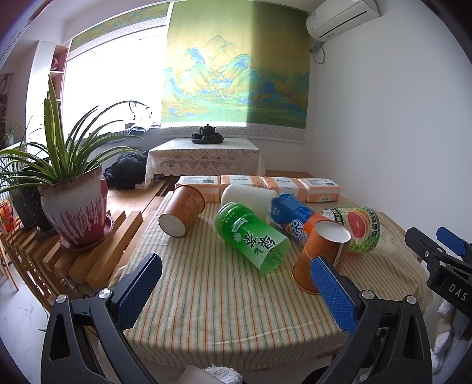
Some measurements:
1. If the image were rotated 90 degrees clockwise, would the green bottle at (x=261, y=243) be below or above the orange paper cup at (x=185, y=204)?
Below
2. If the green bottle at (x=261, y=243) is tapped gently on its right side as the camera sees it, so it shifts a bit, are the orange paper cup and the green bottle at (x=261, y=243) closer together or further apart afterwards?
Closer together
